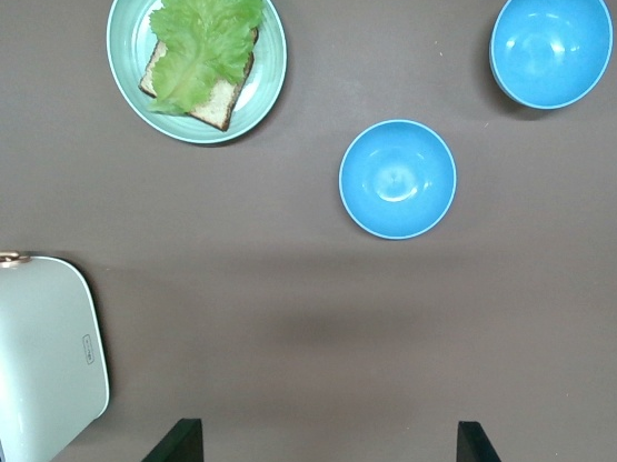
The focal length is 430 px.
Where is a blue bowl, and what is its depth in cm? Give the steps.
Pixel: (551, 41)
Edges: (490, 52), (610, 52)
Apparent size = 610 - 490 = 120 px
Real size ~ 12.9 cm
Distance = focal length * real size / apparent size = 430 * 12.9 / 120 = 46.2 cm
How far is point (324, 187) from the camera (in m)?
0.545
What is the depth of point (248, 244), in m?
0.557
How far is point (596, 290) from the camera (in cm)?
58.6
